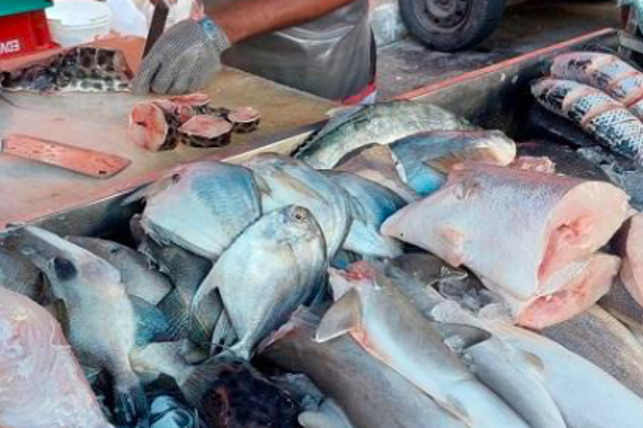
depth of the knife seen at [25, 149]
Tell me briefly.
=> About 141.5 centimetres from the camera.
The silver fish seen at [91, 312] — depth? Tell me briefly.
=> Estimated at 93.5 centimetres.
Tell me the distance between the camera and the spot at [582, 250]. Tell me briefly.
=> 102.0 centimetres or so.
